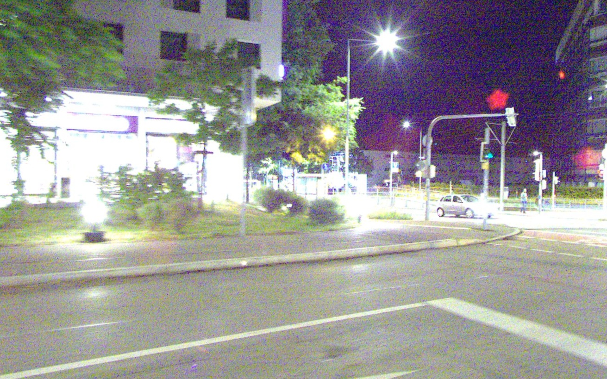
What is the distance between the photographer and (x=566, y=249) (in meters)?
11.0

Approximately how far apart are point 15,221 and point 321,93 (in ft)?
77.8

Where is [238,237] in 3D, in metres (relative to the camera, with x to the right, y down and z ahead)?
(-1.43, 1.01, 10.01)

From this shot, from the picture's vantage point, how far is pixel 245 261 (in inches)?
318

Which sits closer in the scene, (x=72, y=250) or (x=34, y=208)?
(x=72, y=250)

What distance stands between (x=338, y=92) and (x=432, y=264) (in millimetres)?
24662

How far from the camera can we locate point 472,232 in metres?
14.0

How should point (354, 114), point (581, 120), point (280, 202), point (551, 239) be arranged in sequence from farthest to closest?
1. point (581, 120)
2. point (354, 114)
3. point (280, 202)
4. point (551, 239)

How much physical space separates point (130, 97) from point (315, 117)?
1388cm

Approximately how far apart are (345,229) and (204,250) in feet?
14.9

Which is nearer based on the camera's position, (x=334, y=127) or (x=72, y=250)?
(x=72, y=250)

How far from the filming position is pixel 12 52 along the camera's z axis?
700cm

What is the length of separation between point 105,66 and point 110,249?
3.63m

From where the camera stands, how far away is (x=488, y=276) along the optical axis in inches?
292

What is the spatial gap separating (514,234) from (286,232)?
770cm

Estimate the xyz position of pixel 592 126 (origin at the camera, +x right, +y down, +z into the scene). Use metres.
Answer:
(37.37, -7.84, 59.48)

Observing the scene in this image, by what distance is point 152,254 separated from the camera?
7.94m

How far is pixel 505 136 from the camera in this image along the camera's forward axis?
39.7 meters

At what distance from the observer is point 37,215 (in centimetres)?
1174

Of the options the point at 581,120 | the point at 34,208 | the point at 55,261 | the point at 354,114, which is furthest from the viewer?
the point at 581,120

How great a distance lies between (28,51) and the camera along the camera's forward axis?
22.1 feet

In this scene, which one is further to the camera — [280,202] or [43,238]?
[280,202]

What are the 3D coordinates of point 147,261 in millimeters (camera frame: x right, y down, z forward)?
(-2573, 1131, 7462)
